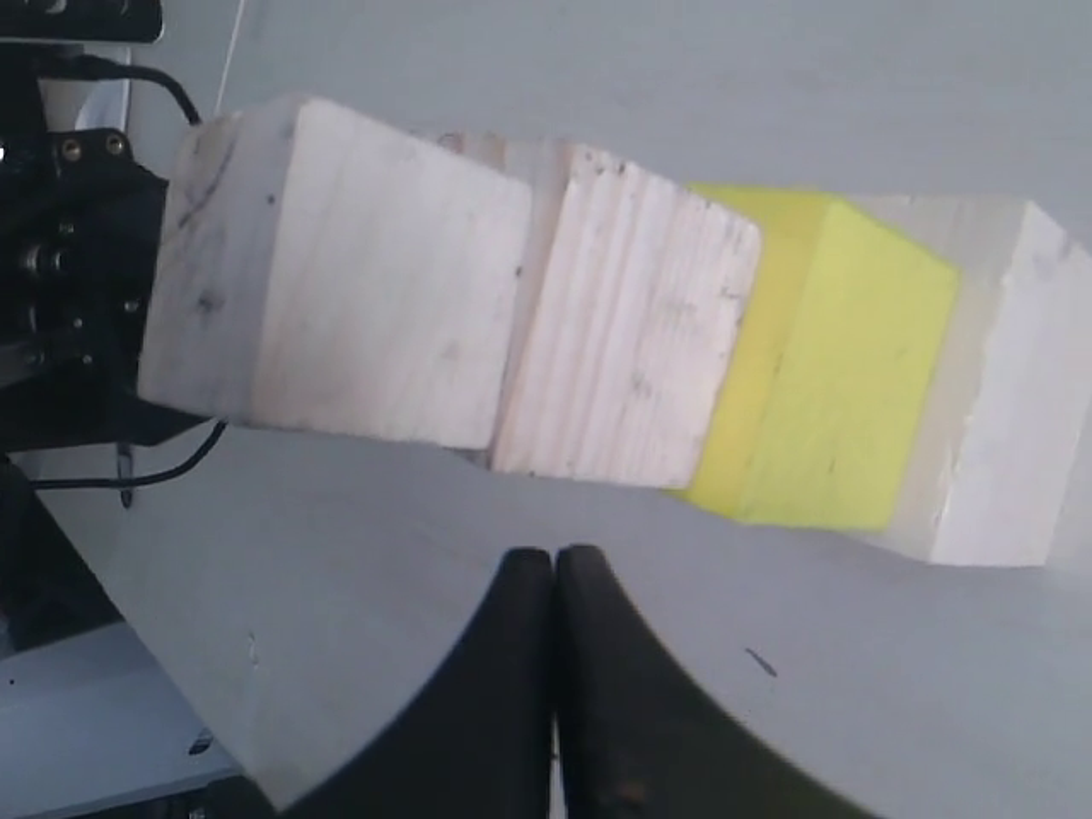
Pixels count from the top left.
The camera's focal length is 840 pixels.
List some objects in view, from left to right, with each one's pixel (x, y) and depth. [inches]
wooden block: [325, 267]; 4.0 in
wooden block: [635, 285]; 5.1 in
yellow block: [821, 400]; 6.4 in
wooden block: [1007, 403]; 7.6 in

